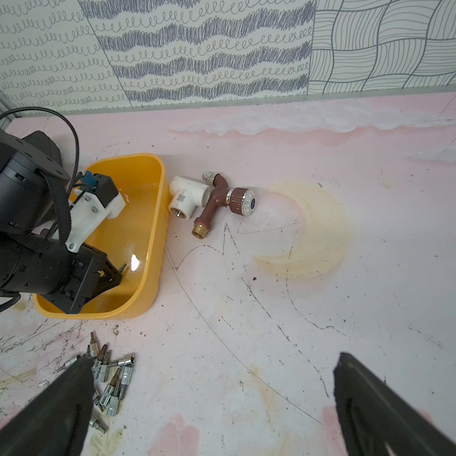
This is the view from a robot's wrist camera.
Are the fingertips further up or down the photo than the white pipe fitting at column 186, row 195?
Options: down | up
down
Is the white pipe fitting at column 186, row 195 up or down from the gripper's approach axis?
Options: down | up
down
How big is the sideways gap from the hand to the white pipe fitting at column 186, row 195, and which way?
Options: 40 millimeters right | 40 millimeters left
40 millimeters left
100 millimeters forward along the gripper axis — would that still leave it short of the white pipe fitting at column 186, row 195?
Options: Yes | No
Yes
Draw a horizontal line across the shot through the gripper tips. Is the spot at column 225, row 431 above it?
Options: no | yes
no
